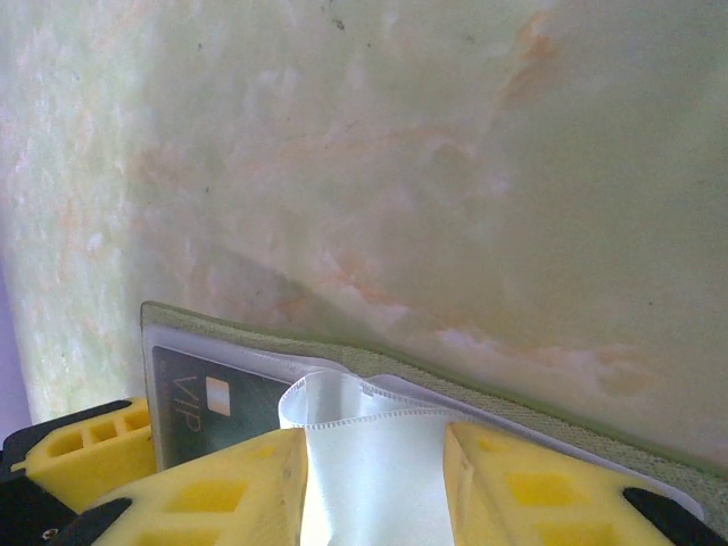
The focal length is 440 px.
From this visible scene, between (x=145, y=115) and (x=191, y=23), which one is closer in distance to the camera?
(x=191, y=23)

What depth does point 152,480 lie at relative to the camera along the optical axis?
7.0cm

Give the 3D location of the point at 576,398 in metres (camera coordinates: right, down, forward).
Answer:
(0.040, 0.024, 0.083)

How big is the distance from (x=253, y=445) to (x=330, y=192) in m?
0.065

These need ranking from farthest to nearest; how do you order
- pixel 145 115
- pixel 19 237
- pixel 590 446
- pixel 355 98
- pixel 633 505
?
pixel 19 237, pixel 145 115, pixel 355 98, pixel 590 446, pixel 633 505

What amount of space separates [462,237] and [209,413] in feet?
0.299

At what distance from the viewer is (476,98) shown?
0.285ft

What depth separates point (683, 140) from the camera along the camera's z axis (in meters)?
0.066

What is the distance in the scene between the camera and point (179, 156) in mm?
169

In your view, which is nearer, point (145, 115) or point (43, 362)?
point (145, 115)

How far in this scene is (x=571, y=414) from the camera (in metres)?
0.084

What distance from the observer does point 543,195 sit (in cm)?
8.1

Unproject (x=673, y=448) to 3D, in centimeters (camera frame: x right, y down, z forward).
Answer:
(5.2, 2.9, 7.4)

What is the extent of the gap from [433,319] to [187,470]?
0.058 meters

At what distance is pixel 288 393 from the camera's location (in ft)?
0.362

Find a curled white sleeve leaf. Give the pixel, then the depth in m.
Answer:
[364,455], 0.097 m

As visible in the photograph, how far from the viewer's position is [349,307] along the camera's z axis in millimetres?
120

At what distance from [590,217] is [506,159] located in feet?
0.063
